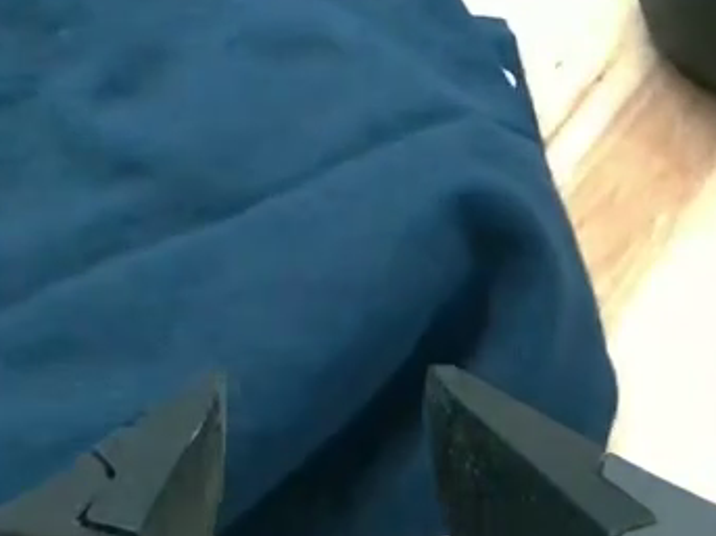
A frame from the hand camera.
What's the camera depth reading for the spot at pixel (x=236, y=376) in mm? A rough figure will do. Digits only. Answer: 129
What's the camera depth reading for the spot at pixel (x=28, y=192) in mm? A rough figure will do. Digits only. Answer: 163
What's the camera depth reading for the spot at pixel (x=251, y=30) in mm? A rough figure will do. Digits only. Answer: 196
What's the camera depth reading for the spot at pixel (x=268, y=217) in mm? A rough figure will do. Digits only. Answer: 157
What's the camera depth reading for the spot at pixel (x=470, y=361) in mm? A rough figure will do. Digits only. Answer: 152
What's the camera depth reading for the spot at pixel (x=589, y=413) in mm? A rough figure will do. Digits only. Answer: 168
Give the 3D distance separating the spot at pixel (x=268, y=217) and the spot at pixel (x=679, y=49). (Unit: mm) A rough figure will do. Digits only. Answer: 153
